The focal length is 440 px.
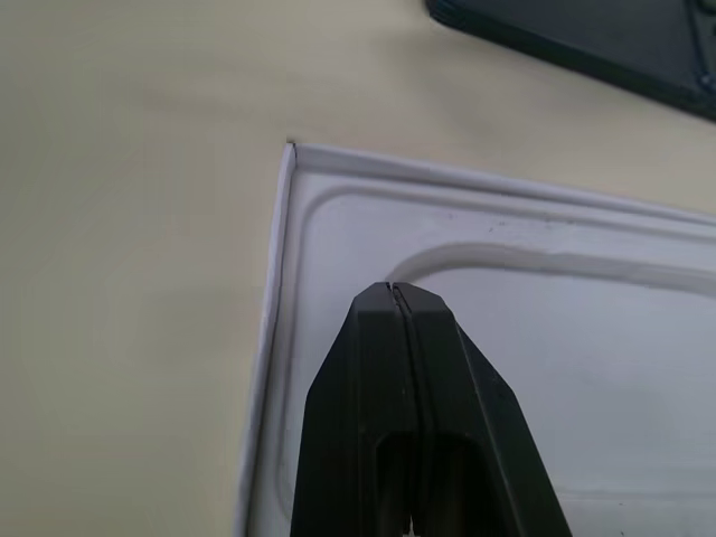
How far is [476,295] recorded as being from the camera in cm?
11.8

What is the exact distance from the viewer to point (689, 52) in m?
0.209

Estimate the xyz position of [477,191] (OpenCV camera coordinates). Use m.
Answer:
(0.038, -0.023, 0.132)

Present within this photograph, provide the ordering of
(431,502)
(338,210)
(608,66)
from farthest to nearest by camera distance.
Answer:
1. (608,66)
2. (338,210)
3. (431,502)

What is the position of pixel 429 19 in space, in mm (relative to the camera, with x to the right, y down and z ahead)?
(32, -104, 183)

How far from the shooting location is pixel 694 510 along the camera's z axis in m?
0.103

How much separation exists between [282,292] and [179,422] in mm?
35

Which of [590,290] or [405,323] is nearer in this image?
[405,323]

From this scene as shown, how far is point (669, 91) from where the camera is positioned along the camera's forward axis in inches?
7.76

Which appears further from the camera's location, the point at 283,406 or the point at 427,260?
the point at 427,260

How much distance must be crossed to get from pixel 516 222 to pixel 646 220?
47mm

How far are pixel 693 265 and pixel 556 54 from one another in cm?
10.8

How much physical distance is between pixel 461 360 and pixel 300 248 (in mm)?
55

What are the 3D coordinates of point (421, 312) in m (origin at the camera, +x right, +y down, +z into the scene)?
(0.012, 0.008, 0.075)

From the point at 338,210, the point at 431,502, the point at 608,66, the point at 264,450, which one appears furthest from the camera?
the point at 608,66

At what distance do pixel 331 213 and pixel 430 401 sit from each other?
0.067 metres

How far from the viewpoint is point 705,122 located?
202 millimetres

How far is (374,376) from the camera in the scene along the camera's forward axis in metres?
0.063

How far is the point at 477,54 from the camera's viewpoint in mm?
181

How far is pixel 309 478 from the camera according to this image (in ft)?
0.181

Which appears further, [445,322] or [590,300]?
[590,300]

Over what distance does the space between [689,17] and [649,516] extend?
242 millimetres

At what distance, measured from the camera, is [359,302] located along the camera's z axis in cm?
8.0
